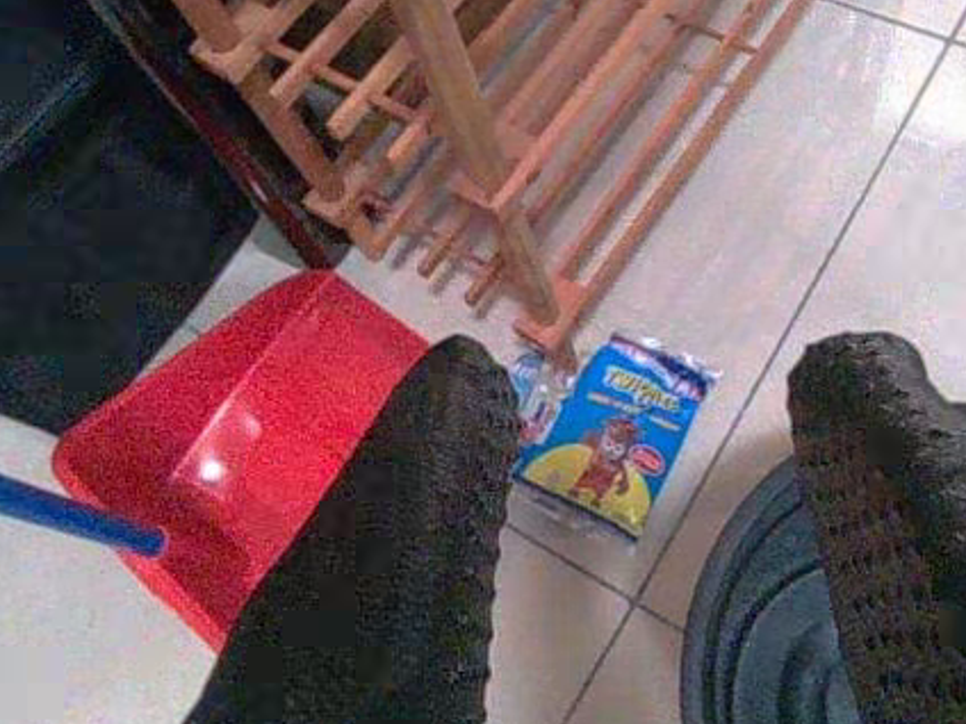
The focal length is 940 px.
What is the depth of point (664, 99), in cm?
85.7
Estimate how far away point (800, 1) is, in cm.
82.5
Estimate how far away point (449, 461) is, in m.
0.079
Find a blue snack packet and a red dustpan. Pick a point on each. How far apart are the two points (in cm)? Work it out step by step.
Blue snack packet: at (607, 454), depth ≈ 69.6 cm
Red dustpan: at (222, 449), depth ≈ 77.1 cm
Gap in the image plane ≈ 31.7 cm
Depth gap = 77.1 - 69.6 = 7.5 cm
Distance = √(gap in the image plane² + depth gap²) = √(31.7² + 7.5²) = 32.6 cm
